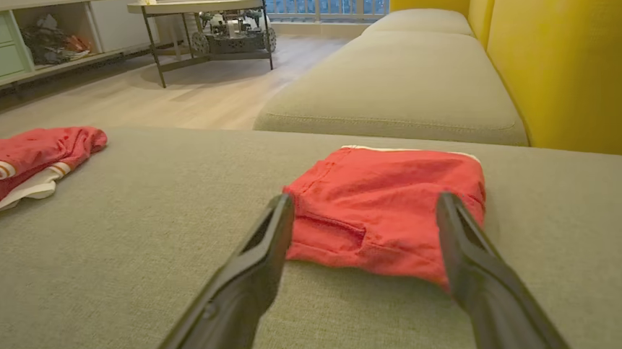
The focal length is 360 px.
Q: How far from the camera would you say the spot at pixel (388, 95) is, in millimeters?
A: The depth is 732 mm.
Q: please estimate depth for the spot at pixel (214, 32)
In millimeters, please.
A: Looks like 2991 mm.
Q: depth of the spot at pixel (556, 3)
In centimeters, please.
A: The camera is 56.5 cm from the spot at pixel (556, 3).
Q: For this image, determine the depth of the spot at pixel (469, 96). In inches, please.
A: 28.3 in or so.
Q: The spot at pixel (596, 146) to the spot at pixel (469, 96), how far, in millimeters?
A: It comes to 261 mm.
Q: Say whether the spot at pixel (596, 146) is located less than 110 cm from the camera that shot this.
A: yes
